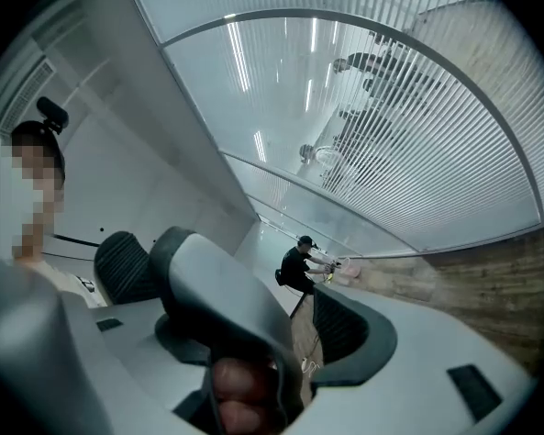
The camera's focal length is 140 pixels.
<question>What's the range from the camera to the surface at column 179, row 182? Use m.</question>
<answer>That's 1.913 meters.</answer>
<question>Guess how far the surface at column 316, row 153 is from the lens. Use m.</question>
<answer>The surface at column 316, row 153 sits about 0.783 meters away.</answer>
<question>As seen in the photo, which lies farther from the camera: the surface at column 295, row 226 or the surface at column 362, row 196?</question>
<answer>It's the surface at column 295, row 226.</answer>
<question>Camera distance of the surface at column 357, row 209? Use m.</question>
<answer>Approximately 1.040 meters.</answer>
<question>Between the surface at column 369, row 232 and the surface at column 266, row 150, which is at greater depth?</question>
<answer>The surface at column 369, row 232 is further.</answer>
<question>If I drew a straight line from the surface at column 369, row 232 to the surface at column 362, row 196, how long would it be? Use m.</question>
<answer>Best guess: 0.595 meters.</answer>
